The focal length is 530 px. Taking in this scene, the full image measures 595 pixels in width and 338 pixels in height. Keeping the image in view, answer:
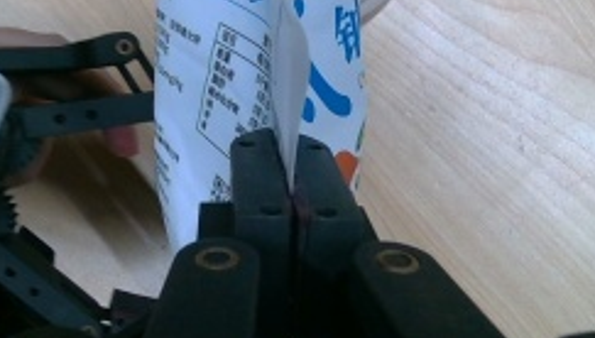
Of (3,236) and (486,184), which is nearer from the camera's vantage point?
(3,236)

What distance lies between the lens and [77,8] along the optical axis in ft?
0.847

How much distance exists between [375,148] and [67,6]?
172 millimetres

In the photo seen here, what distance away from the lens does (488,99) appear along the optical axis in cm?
27.4

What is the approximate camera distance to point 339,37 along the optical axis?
13.7cm

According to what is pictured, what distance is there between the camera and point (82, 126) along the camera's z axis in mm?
166

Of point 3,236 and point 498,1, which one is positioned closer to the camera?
point 3,236

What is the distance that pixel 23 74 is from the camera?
161mm

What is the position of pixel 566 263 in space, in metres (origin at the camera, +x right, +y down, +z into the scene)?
(0.131, 0.046, 0.279)

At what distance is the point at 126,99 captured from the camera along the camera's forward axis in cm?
17.2

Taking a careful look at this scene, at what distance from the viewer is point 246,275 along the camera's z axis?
0.230 feet

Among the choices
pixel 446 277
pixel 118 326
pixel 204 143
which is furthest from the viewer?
pixel 118 326

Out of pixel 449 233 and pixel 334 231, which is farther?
pixel 449 233

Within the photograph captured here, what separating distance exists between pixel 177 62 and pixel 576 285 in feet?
0.767

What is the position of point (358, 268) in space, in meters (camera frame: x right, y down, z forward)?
(0.008, 0.013, 0.074)

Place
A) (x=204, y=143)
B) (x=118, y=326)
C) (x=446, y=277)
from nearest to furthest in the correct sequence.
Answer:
(x=446, y=277) < (x=204, y=143) < (x=118, y=326)

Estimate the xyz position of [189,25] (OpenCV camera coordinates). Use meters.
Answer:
(-0.028, -0.037, 0.135)

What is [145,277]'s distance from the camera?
264mm

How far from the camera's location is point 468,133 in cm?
27.4

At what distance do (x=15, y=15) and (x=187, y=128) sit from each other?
0.170 m

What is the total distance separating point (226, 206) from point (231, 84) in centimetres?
5.1

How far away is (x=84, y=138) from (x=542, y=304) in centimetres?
24.2
